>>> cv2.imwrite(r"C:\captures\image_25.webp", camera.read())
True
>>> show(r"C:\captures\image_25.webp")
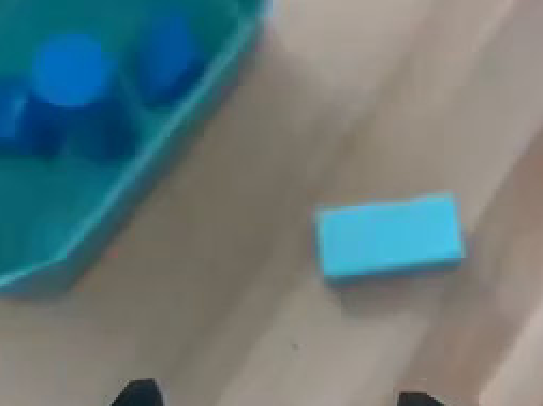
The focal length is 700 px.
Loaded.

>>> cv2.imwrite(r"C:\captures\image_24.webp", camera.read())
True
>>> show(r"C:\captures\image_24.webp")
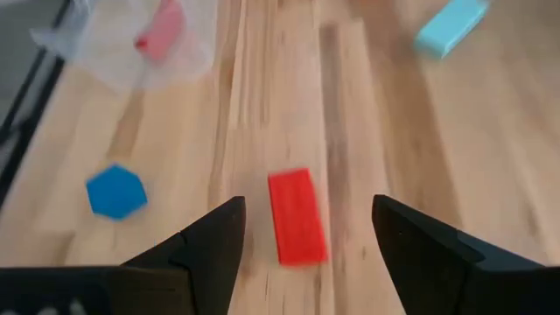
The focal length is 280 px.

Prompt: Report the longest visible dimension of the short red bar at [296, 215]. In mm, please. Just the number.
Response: 62

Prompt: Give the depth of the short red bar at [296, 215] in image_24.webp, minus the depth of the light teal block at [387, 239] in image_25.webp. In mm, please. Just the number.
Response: -116

